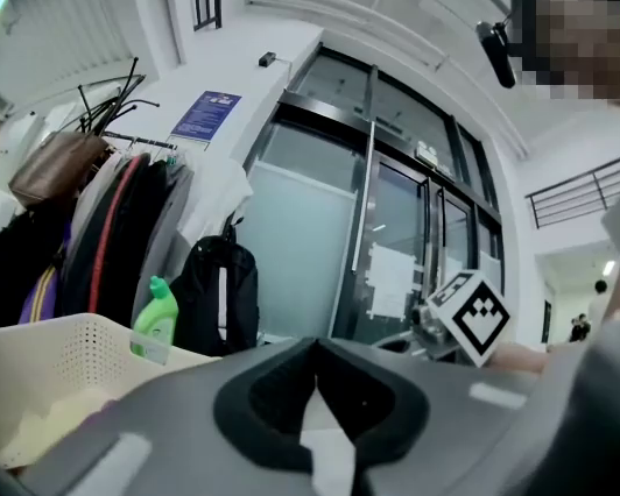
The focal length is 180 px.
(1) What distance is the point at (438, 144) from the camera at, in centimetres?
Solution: 212.7 cm
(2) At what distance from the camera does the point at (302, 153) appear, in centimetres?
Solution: 144.1 cm
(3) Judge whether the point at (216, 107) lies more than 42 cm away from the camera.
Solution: yep
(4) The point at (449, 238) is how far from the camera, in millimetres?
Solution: 1613 mm
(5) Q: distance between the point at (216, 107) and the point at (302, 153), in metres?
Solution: 0.777 m
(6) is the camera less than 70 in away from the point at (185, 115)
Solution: yep
